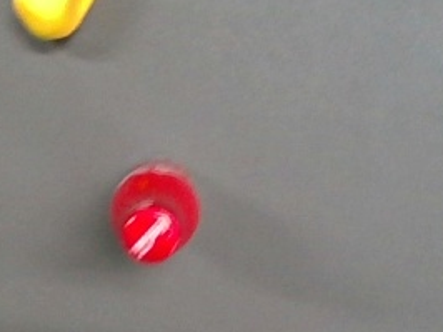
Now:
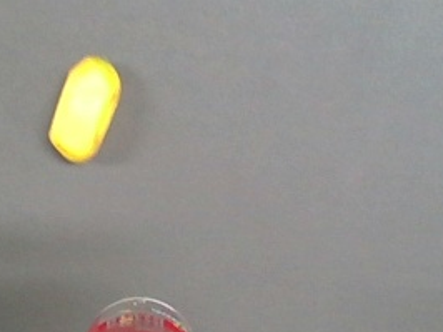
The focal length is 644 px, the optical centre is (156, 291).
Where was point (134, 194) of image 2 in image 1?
[114, 92]
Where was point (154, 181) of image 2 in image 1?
[140, 77]
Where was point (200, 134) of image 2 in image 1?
[203, 23]
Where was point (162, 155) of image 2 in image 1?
[153, 46]
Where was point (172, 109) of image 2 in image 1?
out of view
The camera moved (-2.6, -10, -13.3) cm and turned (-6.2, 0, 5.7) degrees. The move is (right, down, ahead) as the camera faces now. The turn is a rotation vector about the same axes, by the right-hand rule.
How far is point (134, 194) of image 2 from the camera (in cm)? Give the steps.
Match in image 1: (114, 92)
Lens distortion: small
Corrected for the turn = (114, 92) rotated by (6.2, 0, -5.7) degrees = (88, 18)
Disparity in y = 18 - 194 = -176 px
Pixels from centre = 18 - 291 = -273 px
Depth = (focal length × move down - pixels from centre × move ahead) / disparity = (644 × (-10) - (-273) × (-13.3)) / (-176) = (-6440 - 3630.9) / (-176) = -10070.9 / (-176) = 57.2 cm
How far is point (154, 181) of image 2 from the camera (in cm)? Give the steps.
Match in image 1: (140, 77)
Lens distortion: small
Corrected for the turn = (140, 77) rotated by (6.2, 0, -5.7) degrees = (114, -1)
Disparity in y = -1 - 181 = -182 px
Pixels from centre = -1 - 291 = -292 px
Depth = (focal length × move down - pixels from centre × move ahead) / disparity = (644 × (-10) - (-292) × (-13.3)) / (-182) = (-6440 - 3883.6) / (-182) = -10323.6 / (-182) = 56.7 cm
